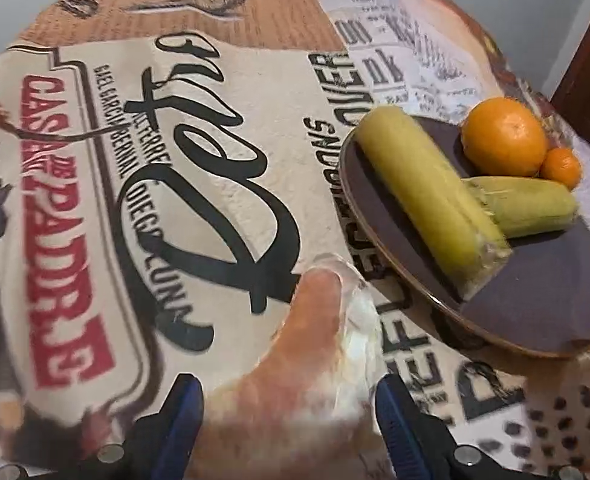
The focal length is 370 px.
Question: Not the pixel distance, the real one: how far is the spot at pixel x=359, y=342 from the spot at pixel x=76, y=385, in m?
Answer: My estimate is 0.113 meters.

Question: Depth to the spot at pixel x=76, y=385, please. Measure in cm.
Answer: About 12.1 centimeters.

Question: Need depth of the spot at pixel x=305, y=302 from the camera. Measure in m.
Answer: It's roughly 0.150 meters from the lens.

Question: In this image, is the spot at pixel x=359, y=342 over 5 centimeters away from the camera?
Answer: yep

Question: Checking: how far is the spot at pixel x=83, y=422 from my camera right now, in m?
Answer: Around 0.113 meters.

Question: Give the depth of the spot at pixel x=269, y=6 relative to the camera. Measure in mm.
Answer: The depth is 368 millimeters.

